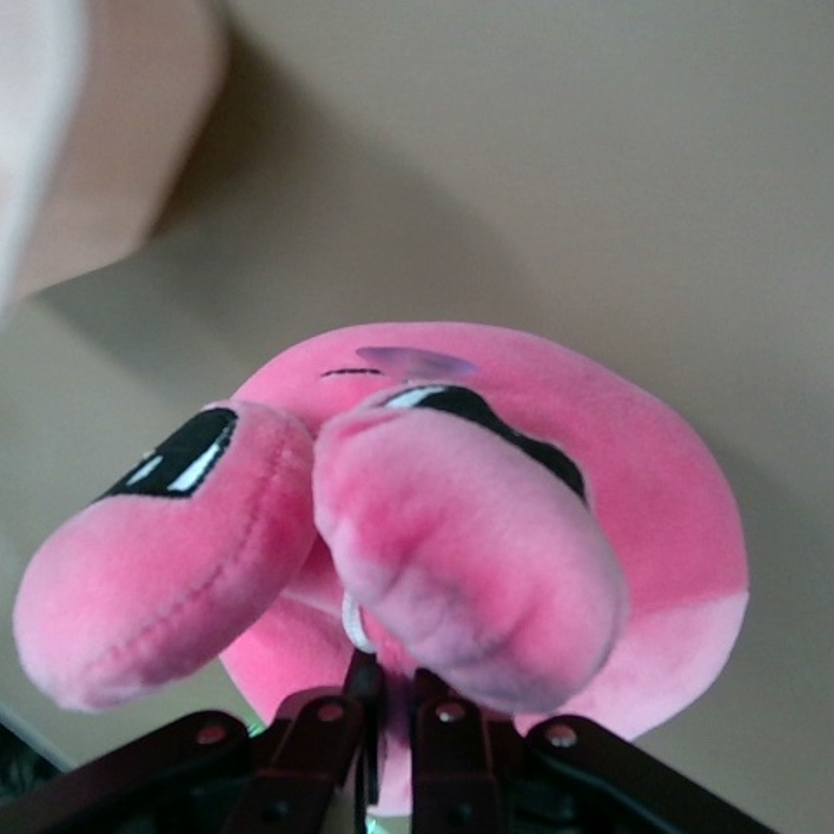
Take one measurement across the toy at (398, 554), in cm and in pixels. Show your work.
Actual size ≈ 13.7 cm
Opposite edges: (135, 467), (724, 662)
Apparent size = sqrt((724 - 135)^2 + (662 - 467)^2) = 620 px
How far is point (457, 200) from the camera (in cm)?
38.1
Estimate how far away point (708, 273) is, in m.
0.359
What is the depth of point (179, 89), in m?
0.352
